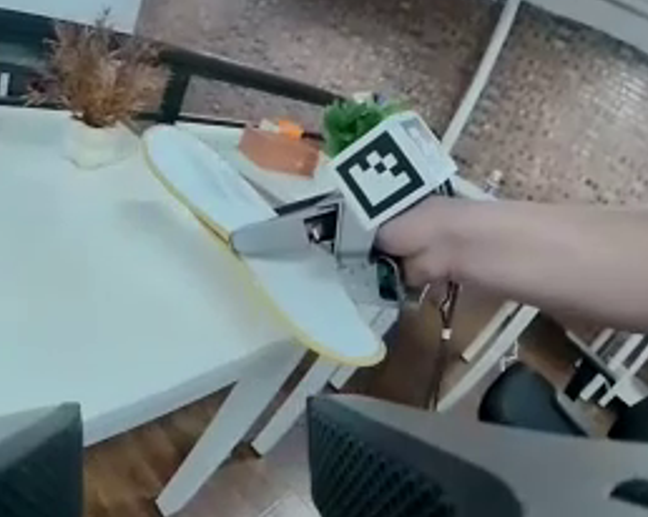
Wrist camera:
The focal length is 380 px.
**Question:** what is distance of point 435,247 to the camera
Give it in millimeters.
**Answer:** about 315mm

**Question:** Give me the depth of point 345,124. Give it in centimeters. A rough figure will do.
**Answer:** about 101cm

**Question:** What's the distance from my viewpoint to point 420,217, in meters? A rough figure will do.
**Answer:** about 0.31m

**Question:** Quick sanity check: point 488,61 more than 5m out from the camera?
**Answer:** no

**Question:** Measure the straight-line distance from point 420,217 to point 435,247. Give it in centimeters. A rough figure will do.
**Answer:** about 3cm

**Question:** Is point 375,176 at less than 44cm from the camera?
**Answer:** yes

